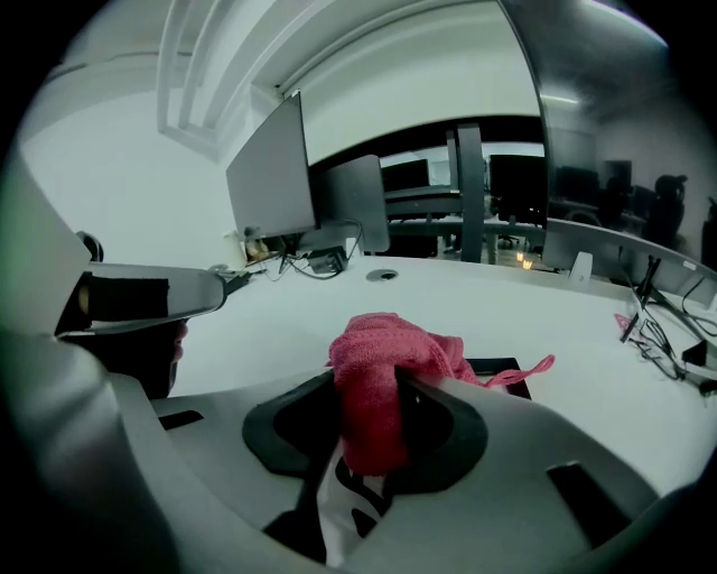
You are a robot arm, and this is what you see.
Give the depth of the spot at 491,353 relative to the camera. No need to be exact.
13 cm.
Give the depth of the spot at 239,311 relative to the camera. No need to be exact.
29 cm.
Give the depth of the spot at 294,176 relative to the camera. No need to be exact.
35 cm.
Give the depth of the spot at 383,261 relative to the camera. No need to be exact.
41 cm.
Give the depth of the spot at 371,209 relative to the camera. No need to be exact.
39 cm.
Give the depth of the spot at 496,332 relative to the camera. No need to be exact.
16 cm.
